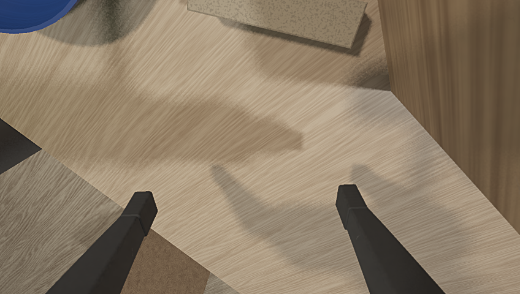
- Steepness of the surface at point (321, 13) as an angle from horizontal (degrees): 0
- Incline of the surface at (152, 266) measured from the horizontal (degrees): 90
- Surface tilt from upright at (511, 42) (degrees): 0
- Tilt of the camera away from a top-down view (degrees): 32
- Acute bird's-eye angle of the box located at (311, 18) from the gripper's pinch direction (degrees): 13
